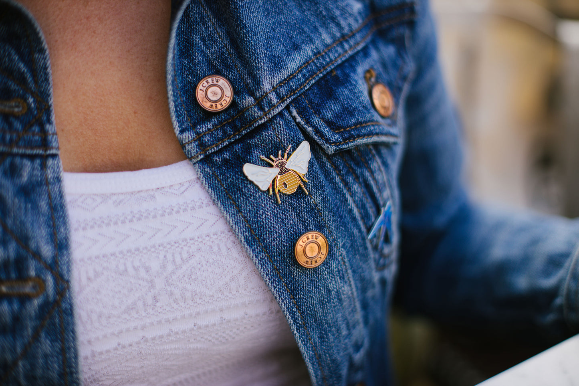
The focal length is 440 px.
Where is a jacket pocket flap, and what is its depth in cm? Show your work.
Pixel: (353, 96)
Edges: (316, 140), (406, 27)
Size in pixels = √((406 - 316)² + (140 - 27)²) = 144 px
True size ≈ 7.0 cm
Distance from the camera = focal length × true size / size in pixels = 440 × 7.0 / 144 = 21.4 cm
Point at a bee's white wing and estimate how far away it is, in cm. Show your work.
Pixel: (260, 174)
Edges: (243, 170), (274, 178)
Size in pixels = √((274 - 243)² + (178 - 170)²) = 32 px
True size ≈ 1.4 cm
Distance from the camera = focal length × true size / size in pixels = 440 × 1.4 / 32 = 19.2 cm
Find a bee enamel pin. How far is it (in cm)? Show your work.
Pixel: (281, 171)
Edges: (252, 182), (309, 160)
Size in pixels = √((309 - 252)² + (182 - 160)²) = 61 px
True size ≈ 2.7 cm
Distance from the camera = focal length × true size / size in pixels = 440 × 2.7 / 61 = 19.5 cm
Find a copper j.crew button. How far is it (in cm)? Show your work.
Pixel: (379, 94)
Edges: (367, 70), (390, 115)
Size in pixels = √((390 - 367)² + (115 - 70)²) = 51 px
True size ≈ 2.6 cm
Distance from the camera = focal length × true size / size in pixels = 440 × 2.6 / 51 = 22.4 cm
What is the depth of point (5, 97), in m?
0.18
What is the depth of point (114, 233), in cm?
18.0
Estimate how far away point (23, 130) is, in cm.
17.7
